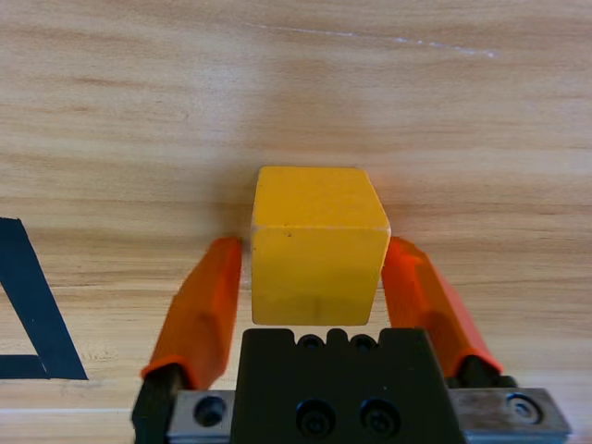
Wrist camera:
How far from the camera would you say the spot at (413, 355) is?
Answer:
3.0 inches.
Tell me the distance from the viewpoint to the spot at (36, 115).
Answer:
4.7 inches.
Which lies at the greater depth: the spot at (534, 222) or the spot at (123, 378)?
Answer:
The spot at (123, 378).
Estimate the distance between the camera and the spot at (290, 203).
Answer:
4.3 inches.
